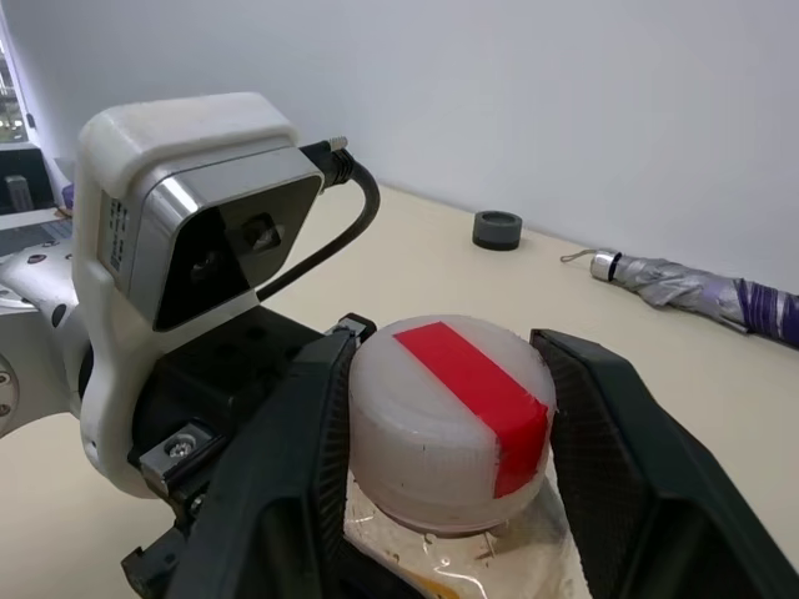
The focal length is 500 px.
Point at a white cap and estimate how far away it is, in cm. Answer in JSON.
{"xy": [453, 393], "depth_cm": 8.4}
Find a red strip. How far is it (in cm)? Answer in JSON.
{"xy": [487, 389], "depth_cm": 8.5}
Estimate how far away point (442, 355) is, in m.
0.093
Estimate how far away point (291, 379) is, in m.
0.076
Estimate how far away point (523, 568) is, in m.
0.106
